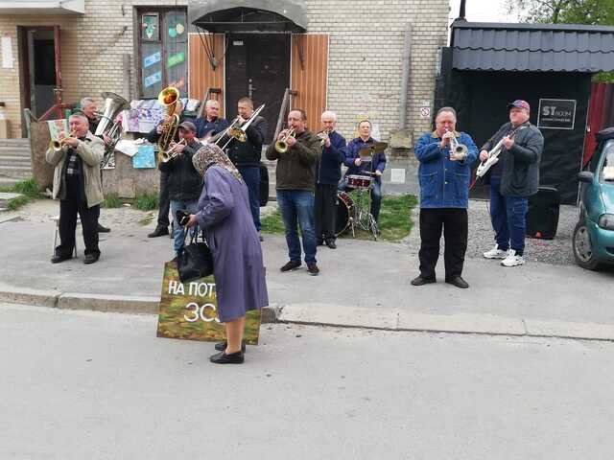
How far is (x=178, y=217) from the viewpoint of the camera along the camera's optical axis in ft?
17.7

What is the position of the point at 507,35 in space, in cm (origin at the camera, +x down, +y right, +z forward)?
(-353, 363, 1220)

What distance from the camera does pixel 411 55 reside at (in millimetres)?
13328

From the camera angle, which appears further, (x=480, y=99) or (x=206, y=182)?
(x=480, y=99)

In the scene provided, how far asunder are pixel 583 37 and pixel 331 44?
4.72 m

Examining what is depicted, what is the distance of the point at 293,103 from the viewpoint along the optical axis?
13.7m

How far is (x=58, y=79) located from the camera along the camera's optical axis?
14.4m

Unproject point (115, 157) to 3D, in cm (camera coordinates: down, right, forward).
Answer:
(-129, -342, 1199)

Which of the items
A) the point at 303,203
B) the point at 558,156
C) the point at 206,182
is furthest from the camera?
the point at 558,156

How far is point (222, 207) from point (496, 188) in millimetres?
4630

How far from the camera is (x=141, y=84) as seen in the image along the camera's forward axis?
47.9 ft

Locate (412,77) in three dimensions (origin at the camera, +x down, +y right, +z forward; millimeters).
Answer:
(-3059, 2100, 13430)

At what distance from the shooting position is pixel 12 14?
1446 cm

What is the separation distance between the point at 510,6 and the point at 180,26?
19.2 metres

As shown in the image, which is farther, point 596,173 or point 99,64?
point 99,64

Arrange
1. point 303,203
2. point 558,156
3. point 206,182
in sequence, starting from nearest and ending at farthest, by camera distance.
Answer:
point 206,182, point 303,203, point 558,156

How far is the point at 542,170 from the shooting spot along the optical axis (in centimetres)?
1292

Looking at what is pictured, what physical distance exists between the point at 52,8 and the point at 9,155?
10.4 ft

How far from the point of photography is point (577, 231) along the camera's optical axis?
853cm

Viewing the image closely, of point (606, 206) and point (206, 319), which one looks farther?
point (606, 206)

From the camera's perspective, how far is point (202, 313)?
5.82 metres

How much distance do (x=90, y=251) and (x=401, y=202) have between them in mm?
6343

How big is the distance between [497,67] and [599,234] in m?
5.10
